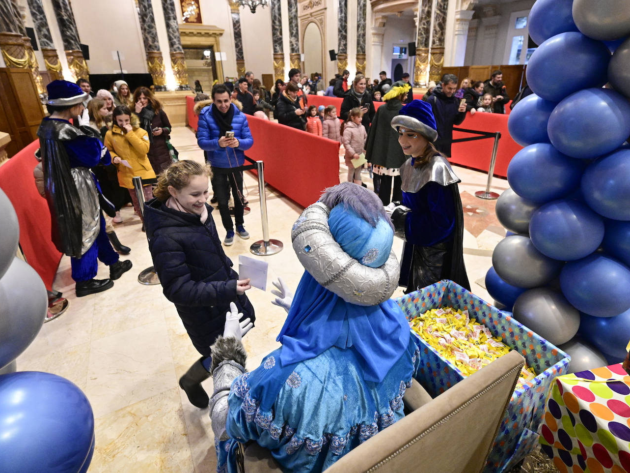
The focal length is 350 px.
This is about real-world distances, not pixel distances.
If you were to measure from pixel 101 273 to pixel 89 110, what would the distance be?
6.25ft

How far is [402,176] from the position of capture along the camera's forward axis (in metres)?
2.33

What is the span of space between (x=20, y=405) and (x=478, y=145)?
7.13m

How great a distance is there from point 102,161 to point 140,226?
1.45m

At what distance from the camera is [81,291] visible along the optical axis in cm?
335

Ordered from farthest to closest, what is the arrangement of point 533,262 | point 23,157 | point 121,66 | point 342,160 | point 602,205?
point 121,66 > point 342,160 > point 23,157 > point 533,262 > point 602,205

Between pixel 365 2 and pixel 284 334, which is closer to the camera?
pixel 284 334

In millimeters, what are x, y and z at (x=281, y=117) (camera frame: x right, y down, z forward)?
(-585, -2050, 6105)

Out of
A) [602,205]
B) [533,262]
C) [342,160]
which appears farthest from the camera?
[342,160]

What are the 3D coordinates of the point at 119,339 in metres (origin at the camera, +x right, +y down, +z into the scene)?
(-1.55, 0.81, 2.80)

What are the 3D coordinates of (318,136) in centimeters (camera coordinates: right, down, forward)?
(4, -124, 442)

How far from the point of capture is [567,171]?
1748mm

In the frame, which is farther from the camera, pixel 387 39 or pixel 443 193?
pixel 387 39

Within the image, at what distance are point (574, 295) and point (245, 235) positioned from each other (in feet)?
11.3

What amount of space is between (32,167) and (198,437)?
12.0 ft

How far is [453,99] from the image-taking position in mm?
4853

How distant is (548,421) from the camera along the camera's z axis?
116 centimetres

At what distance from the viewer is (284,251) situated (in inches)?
161

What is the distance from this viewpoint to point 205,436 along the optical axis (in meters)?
2.01

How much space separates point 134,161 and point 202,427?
310 centimetres

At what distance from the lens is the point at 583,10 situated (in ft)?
4.84

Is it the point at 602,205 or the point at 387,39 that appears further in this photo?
the point at 387,39

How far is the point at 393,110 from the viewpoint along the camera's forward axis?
4153mm
